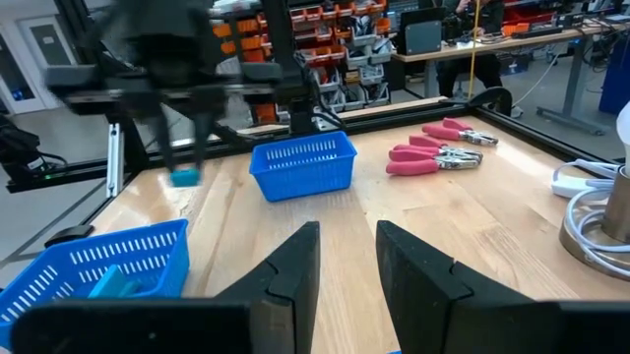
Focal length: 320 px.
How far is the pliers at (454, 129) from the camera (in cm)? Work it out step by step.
Actual span ≈ 12.1 cm
Endpoints: (425, 125), (492, 136)
Span in the image = sqrt((492 - 425)^2 + (136 - 125)^2) = 68 px
Distance from the camera = focal length * actual span / span in the image = 320 * 12.1 / 68 = 56.9 cm
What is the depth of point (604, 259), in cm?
26.6
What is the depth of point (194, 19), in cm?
23.0
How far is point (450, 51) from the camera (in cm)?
202.9
